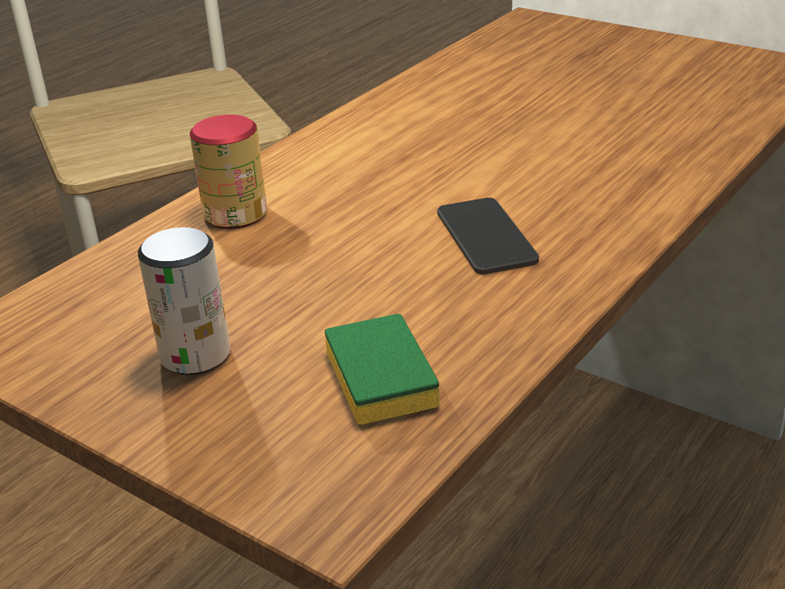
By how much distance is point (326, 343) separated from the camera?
980 mm

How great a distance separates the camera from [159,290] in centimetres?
92.3

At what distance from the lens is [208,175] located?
1.166 metres

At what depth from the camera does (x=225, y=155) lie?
3.768ft

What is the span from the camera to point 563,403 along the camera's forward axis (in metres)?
2.019

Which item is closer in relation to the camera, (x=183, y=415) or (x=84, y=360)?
(x=183, y=415)

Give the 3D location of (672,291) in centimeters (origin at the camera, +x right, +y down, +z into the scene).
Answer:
(49.6, -0.5, 188.6)

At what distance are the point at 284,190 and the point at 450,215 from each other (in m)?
0.217

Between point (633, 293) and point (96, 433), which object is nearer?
point (96, 433)

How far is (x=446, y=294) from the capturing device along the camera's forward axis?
1.068 meters

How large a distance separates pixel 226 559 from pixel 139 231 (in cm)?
72.3

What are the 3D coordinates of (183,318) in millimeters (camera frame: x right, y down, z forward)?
(-184, 21, 937)

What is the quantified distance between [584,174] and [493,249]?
0.710ft

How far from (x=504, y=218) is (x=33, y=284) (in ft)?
1.673

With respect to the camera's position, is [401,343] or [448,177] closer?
[401,343]

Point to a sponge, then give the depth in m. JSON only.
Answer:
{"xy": [381, 369], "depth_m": 0.922}

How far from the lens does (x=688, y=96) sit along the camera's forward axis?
1451mm

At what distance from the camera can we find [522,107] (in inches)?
56.96
